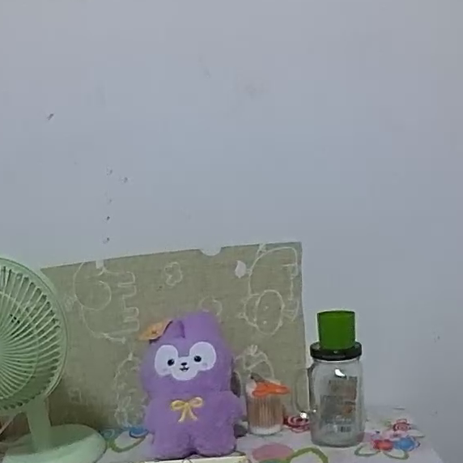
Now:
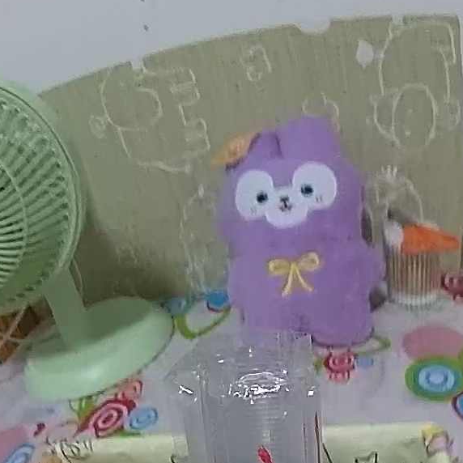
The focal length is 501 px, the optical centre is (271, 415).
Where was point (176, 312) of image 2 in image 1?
[108, 437]
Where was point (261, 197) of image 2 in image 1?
[170, 362]
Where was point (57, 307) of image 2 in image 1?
[32, 421]
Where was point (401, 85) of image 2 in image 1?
[261, 290]
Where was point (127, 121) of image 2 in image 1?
[88, 302]
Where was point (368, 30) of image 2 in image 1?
[244, 254]
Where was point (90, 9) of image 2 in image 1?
[74, 219]
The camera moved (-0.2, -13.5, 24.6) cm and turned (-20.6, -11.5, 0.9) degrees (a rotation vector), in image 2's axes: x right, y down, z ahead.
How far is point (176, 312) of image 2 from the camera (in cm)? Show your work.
Match in image 1: (108, 437)
Lens distortion: too large to triangulate
Estimated depth ~ 54.8 cm
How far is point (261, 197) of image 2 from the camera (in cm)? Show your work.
Match in image 1: (170, 362)
Lens distortion: too large to triangulate
Estimated depth ~ 41.0 cm
